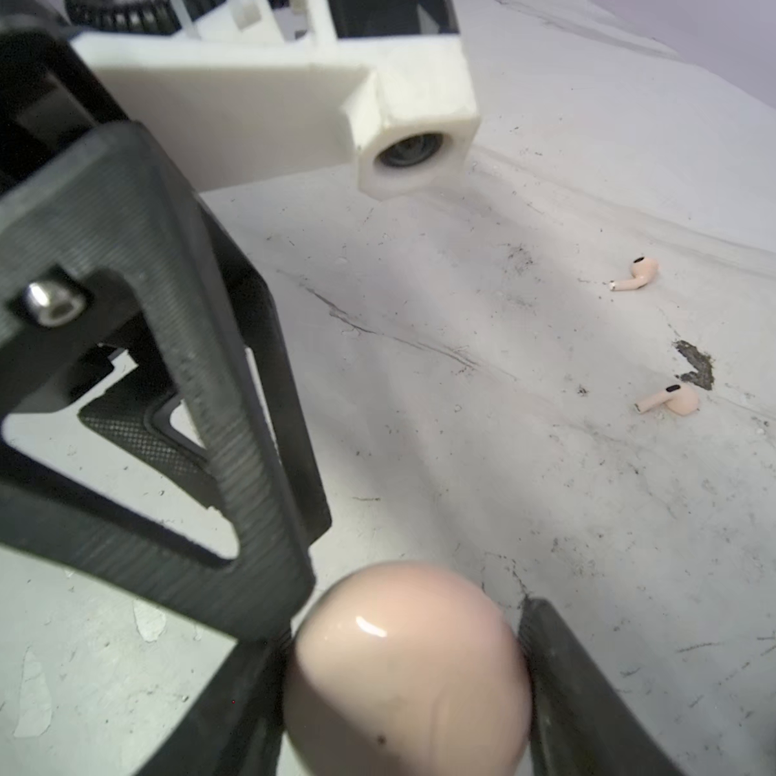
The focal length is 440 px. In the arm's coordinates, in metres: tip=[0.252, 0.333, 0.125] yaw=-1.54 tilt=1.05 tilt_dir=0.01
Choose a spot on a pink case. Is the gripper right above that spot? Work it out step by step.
Pink case: at (406, 670)
Spot straight below the gripper: (403, 627)
Offset right in the picture ≈ 0.001 m
Offset up in the picture ≈ -0.008 m
Picture right, in the arm's axes = (cos(yaw), sin(yaw)) = (cos(-1.54), sin(-1.54)) = (0.031, -1.000)
Picture up, in the arm's axes = (-sin(yaw), cos(yaw)) = (1.000, 0.031)
Move = offset right * picture right + offset up * picture up = 0.001 * (0.031, -1.000) + (-0.008) * (1.000, 0.031) = (-0.008, -0.001) m
Goal = tip + move = (0.252, 0.333) + (-0.008, -0.001) = (0.244, 0.332) m
Length of the move = sqrt((-0.008)^2 + (-0.001)^2) = 0.008 m
Lined up (within 0.02 m)? 0.008 < 0.02, so yes
